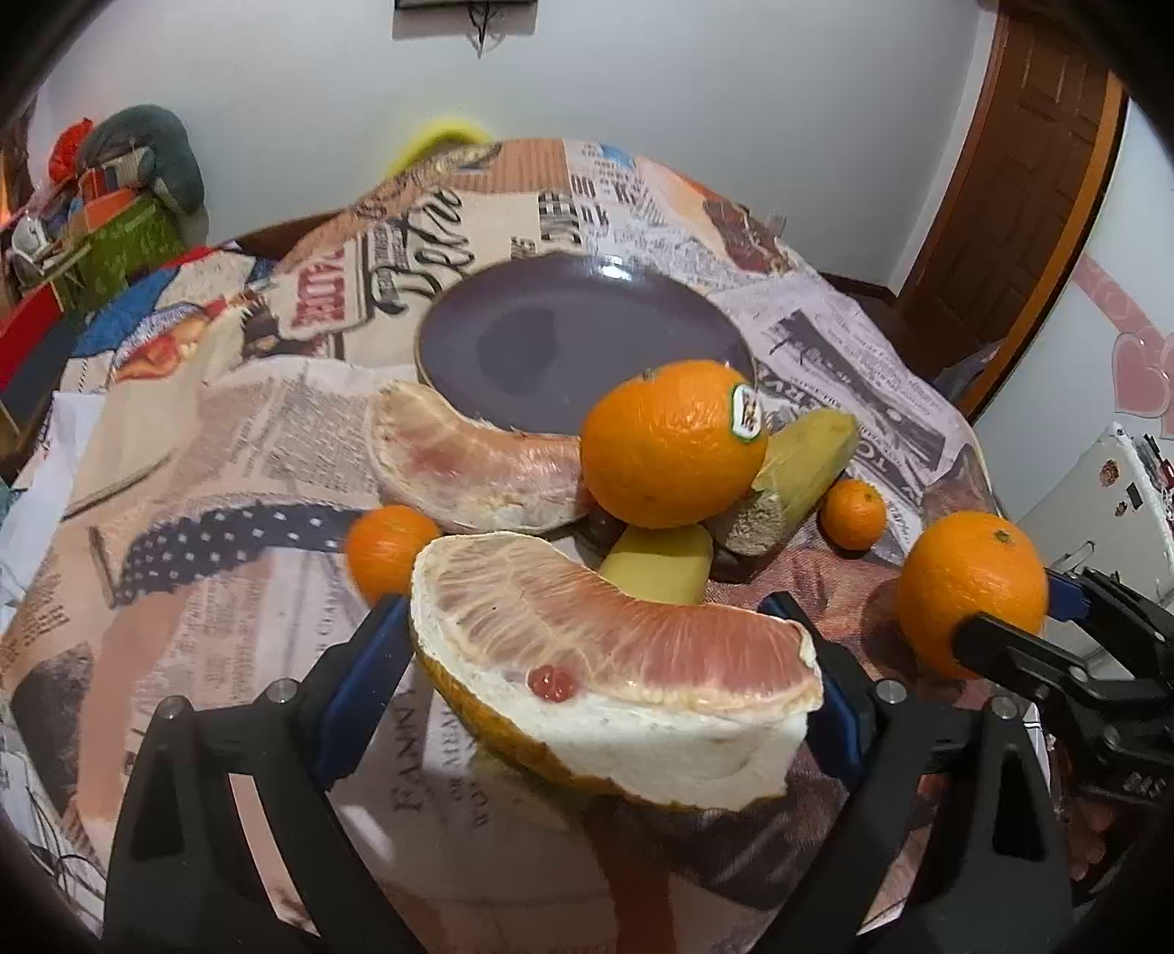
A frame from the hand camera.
Input: Is the larger orange at (670,448) too wide to fit in the gripper, which opens to 0.03 m?
[1] Yes
[2] No
Output: 1
Input: Does moving the dark purple plate at (527,343) to where the larger orange at (670,448) is mean moving it farther from the camera or closer to the camera?
[1] closer
[2] farther
Output: 1
Input: To end up at the pomelo wedge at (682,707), does the dark purple plate at (527,343) have to move farther from the camera or closer to it?
[1] farther
[2] closer
Output: 2
Input: Relative to the photo, should the pomelo wedge be pushed down or up so it arrives at the dark purple plate at (527,343)?
[1] up
[2] down
Output: 1
Input: Up or down in the image: which way must the larger orange at (670,448) move to reach the pomelo wedge?
[1] up
[2] down
Output: 2
